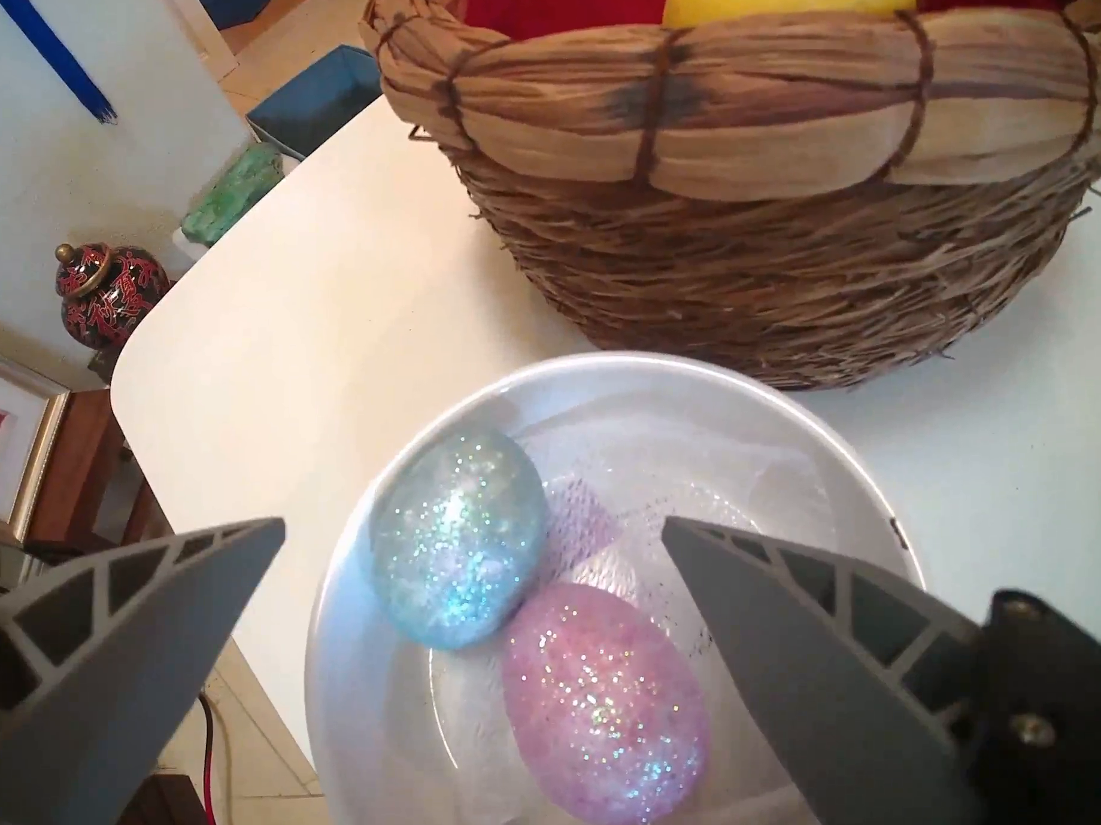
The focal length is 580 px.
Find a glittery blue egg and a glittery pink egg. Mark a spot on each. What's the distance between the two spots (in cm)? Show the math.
Glittery blue egg: pixel (458, 525), depth ≈ 13.2 cm
Glittery pink egg: pixel (601, 698), depth ≈ 11.1 cm
Offset in the image plane ≈ 4.1 cm
Depth offset = 13.2 - 11.1 = 2.1 cm
Distance = √(offset in the image plane² + depth offset²) = √(4.1² + 2.1²) = 4.6 cm
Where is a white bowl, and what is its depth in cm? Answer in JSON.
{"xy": [421, 789], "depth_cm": 13.2}
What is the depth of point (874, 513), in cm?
11.5
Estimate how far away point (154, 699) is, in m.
0.072
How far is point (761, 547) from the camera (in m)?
0.089
